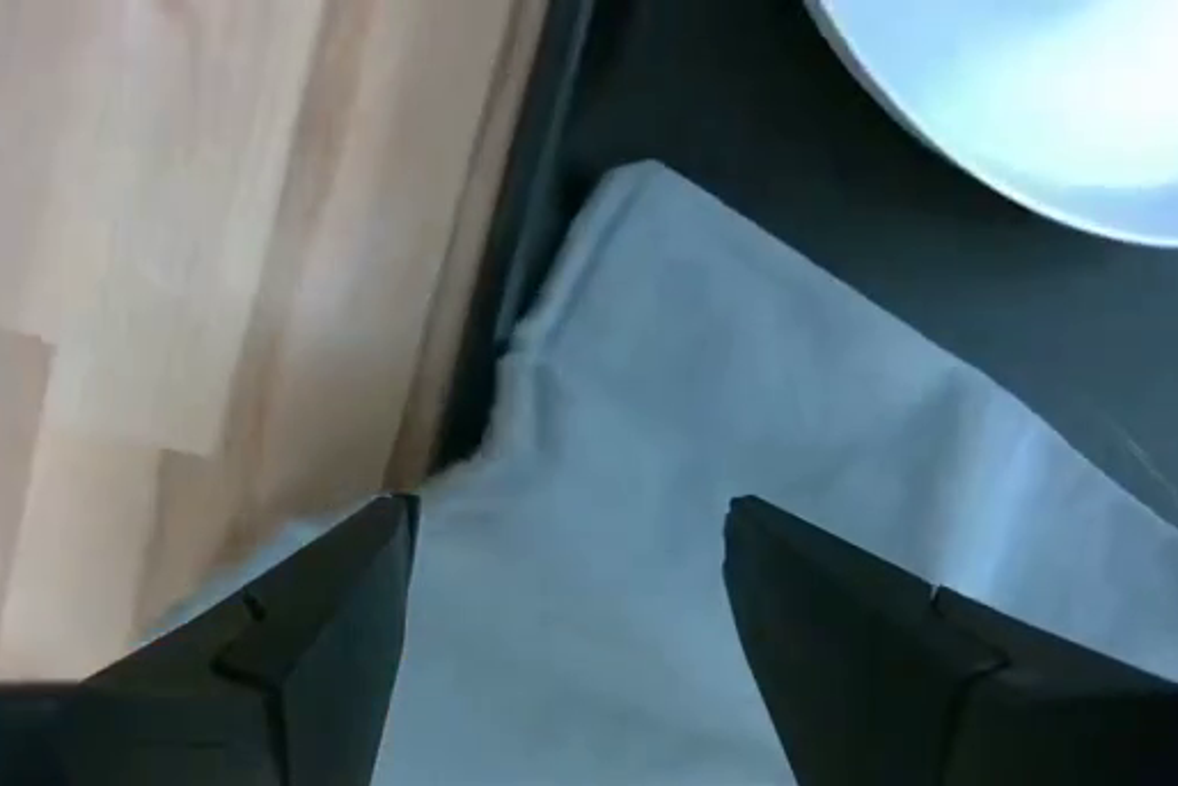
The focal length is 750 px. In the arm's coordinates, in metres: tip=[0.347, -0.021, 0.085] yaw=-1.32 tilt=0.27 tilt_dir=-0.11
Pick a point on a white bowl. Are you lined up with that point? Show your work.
White bowl: pixel (1080, 95)
Spot straight below the gripper: (526, 447)
Error right in the picture ≈ 0.156 m
Error up in the picture ≈ 0.095 m
Picture right, in the arm's axes = (cos(yaw), sin(yaw)) = (cos(-1.32), sin(-1.32)) = (0.248, -0.969)
Picture up, in the arm's axes = (-sin(yaw), cos(yaw)) = (0.969, 0.248)
Move = error right × picture right + error up × picture up = 0.156 × (0.248, -0.969) + 0.095 × (0.969, 0.248) = (0.131, -0.128) m
Target = tip + move = (0.347, -0.021) + (0.131, -0.128) = (0.478, -0.149) m
Length of the move = √(0.131² + (-0.128)²) = 0.183 m
Lined up (within 0.02 m)? 0.183 ≥ 0.02, so no
